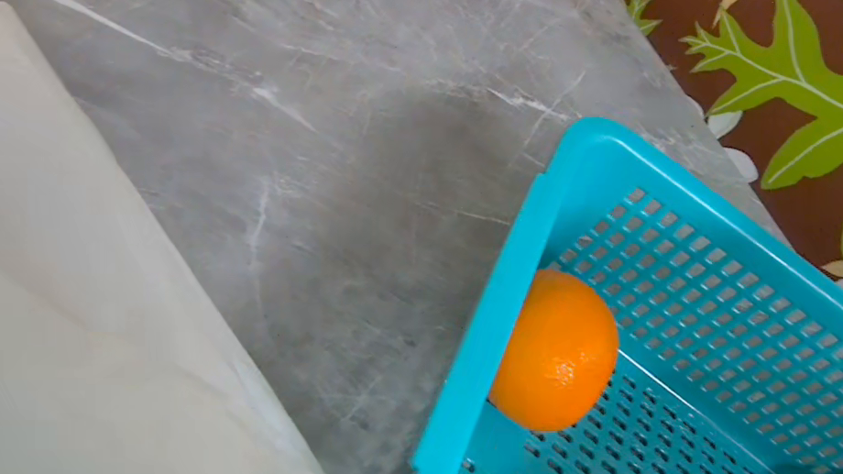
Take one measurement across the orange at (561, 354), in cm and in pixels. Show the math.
True span: about 7.3 cm
Opposite edges: (533, 429), (587, 285)
Span in the image = sqrt((587 - 533)^2 + (429 - 285)^2) = 154 px
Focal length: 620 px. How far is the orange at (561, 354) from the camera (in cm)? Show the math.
Distance from the camera = focal length * true span / span in the image = 620 * 7.3 / 154 = 29.4 cm
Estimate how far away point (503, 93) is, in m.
0.455
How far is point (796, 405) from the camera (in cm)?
35.4
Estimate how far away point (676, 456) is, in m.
0.359
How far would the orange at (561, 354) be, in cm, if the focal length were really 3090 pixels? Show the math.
Distance from the camera = focal length * true span / span in the image = 3090 * 7.3 / 154 = 146.5 cm
